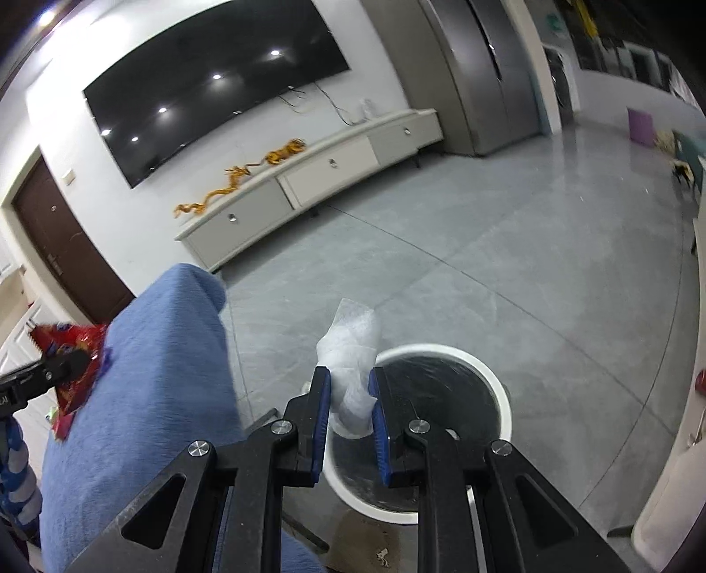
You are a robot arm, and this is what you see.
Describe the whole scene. A gripper holds a crumpled white item above a round bin with a white rim and a dark liner, on a grey floor. A blue cloth-covered piece of furniture is on the left, with part of another robot arm and a red package near it. Behind them are a wall-mounted screen, a long low cabinet with an orange-yellow object on top, and a tall metallic grey appliance.
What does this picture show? It shows a tilted view of a room in which a black gripper holds something white and crumpled over a bin.
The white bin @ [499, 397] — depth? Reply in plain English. Close to 0.9ft.
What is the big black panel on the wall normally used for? It is a television, used for watching shows and videos.
